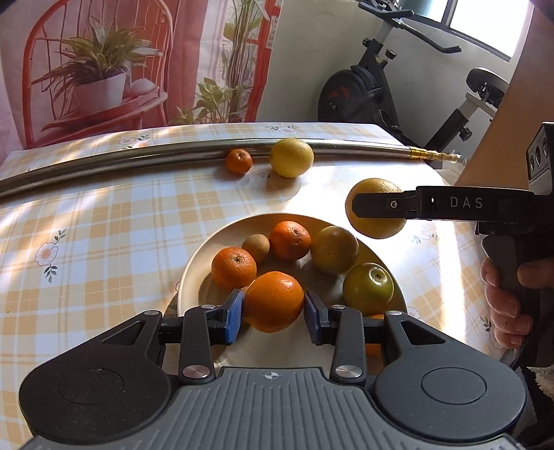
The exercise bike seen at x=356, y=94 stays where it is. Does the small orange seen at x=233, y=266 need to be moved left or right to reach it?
right
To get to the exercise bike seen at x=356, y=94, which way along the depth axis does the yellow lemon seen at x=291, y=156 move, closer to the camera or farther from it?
farther
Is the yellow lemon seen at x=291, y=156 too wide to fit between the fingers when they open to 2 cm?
yes
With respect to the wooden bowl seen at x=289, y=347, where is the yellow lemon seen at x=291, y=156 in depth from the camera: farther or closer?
farther
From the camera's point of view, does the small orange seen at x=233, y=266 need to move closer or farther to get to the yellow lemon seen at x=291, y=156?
farther
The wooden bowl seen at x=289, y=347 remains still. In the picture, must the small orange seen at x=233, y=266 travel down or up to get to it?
down
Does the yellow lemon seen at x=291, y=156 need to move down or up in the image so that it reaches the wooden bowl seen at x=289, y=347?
down
